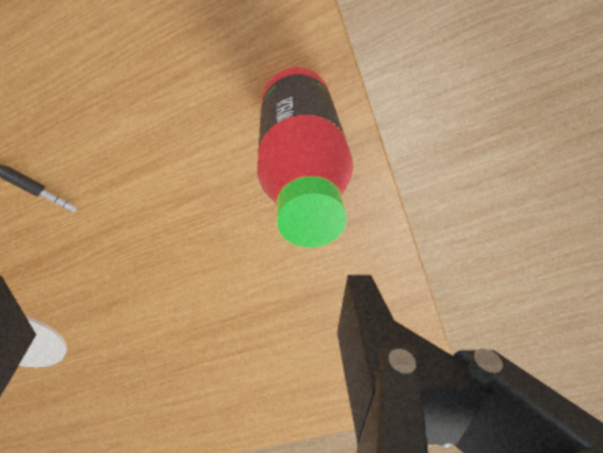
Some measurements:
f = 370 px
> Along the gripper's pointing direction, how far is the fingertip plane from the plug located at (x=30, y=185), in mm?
195 mm
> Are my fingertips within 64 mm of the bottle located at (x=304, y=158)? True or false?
false
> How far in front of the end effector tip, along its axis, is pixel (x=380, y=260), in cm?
20.1 cm
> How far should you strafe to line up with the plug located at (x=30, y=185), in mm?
172 mm left
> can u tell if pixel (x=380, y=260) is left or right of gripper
right
